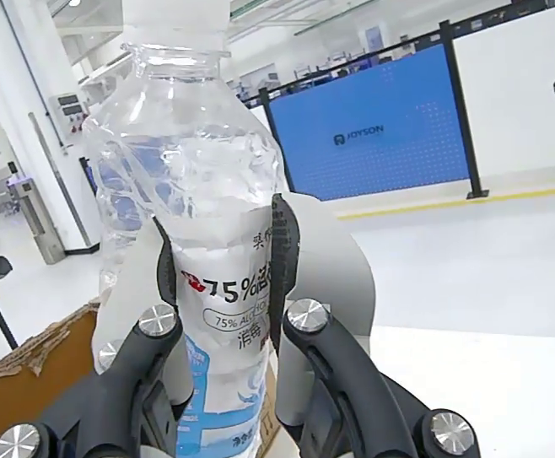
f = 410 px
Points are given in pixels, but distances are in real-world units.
distance between the spot at (142, 270) and the spot at (323, 368):
5 cm
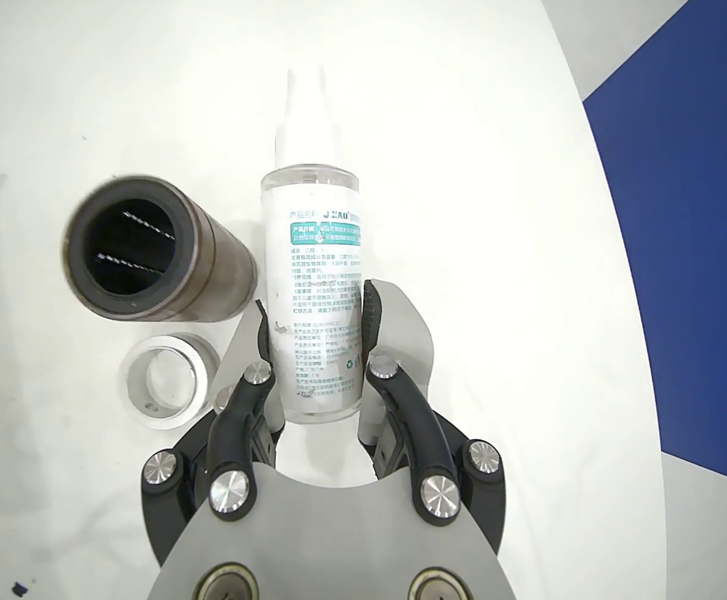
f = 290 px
distance between the dark cylinder at (158, 246) and the spot at (623, 415):
27 cm
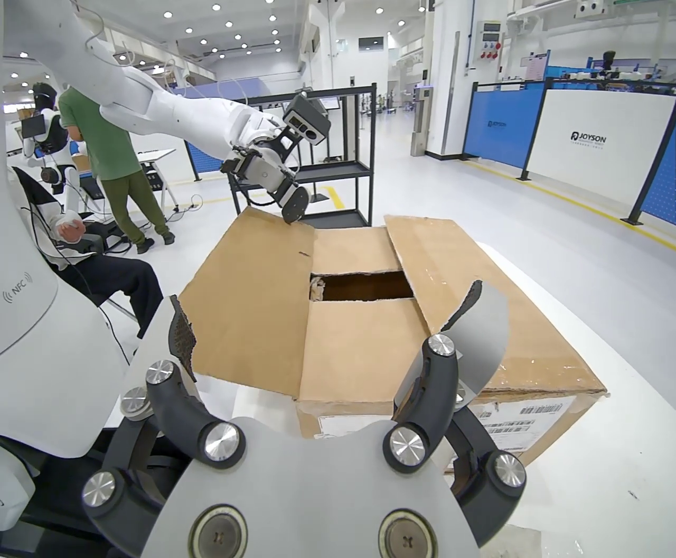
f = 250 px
distance between the spot at (251, 257) and the box at (359, 338):
17 cm
